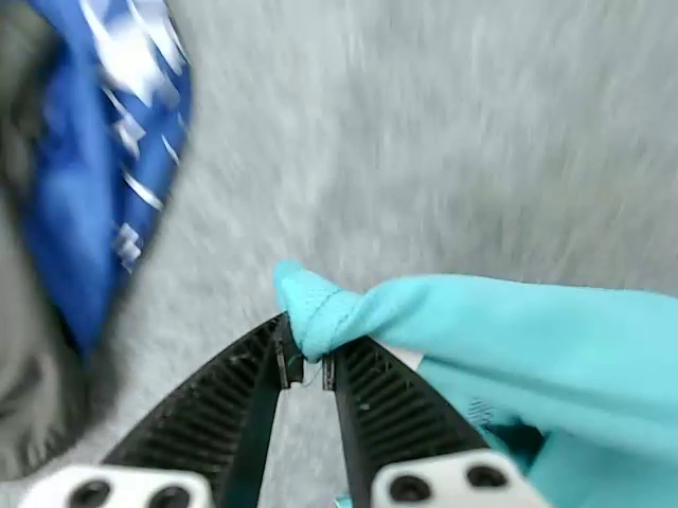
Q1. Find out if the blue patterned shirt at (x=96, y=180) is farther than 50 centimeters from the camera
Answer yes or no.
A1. no

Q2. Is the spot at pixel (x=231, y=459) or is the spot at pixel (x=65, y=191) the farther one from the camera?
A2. the spot at pixel (x=65, y=191)

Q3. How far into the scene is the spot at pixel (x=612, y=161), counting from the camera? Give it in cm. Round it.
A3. 25 centimeters

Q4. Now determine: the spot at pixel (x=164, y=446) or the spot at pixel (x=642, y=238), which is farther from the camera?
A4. the spot at pixel (x=642, y=238)

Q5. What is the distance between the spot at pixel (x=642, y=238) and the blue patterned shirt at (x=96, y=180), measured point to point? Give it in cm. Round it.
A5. 29 centimeters

